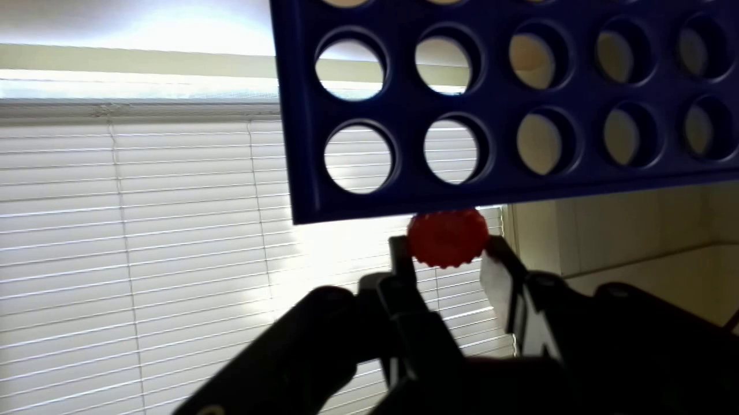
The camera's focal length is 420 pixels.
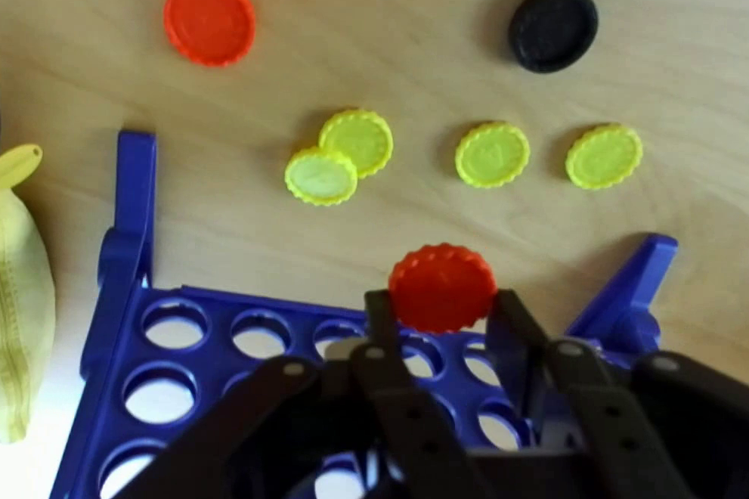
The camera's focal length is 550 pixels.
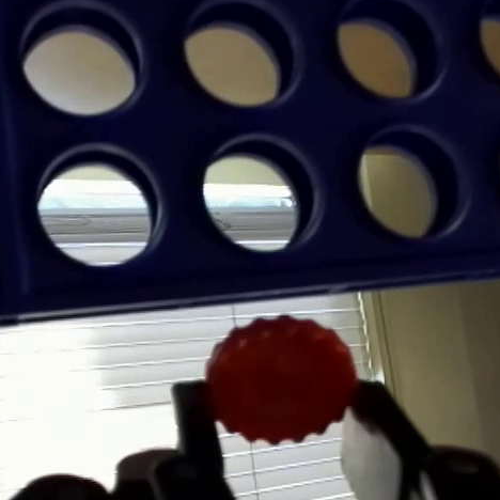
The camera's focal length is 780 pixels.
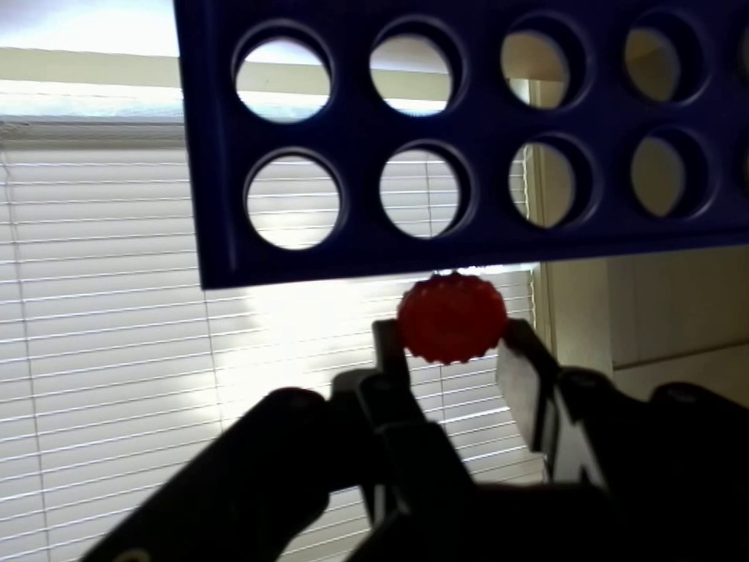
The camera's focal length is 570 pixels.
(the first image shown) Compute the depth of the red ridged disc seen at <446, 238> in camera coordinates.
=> About 6.1 inches
